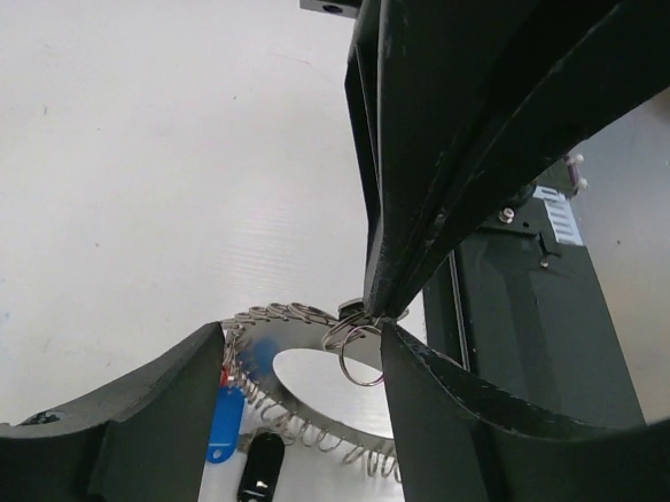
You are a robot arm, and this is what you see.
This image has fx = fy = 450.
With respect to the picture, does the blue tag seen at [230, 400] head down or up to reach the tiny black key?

Down.

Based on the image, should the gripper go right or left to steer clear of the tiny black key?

Right.

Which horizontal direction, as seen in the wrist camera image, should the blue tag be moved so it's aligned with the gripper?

Right.

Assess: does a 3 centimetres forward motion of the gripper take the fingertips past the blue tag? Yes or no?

No.

